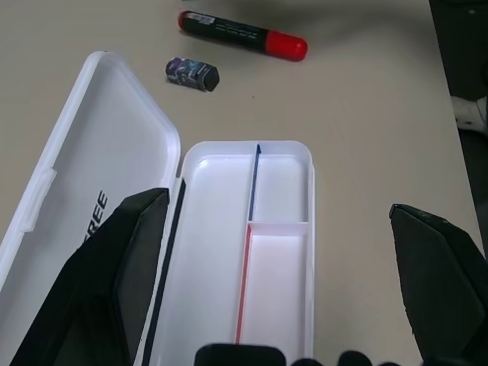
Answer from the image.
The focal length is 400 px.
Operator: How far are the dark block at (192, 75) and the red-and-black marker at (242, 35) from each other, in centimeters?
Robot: 5.8
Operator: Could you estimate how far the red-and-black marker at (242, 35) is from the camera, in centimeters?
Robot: 32.9
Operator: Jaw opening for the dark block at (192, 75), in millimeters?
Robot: 22
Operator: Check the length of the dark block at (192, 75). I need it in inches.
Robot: 1.7
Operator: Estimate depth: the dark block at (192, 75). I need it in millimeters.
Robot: 312
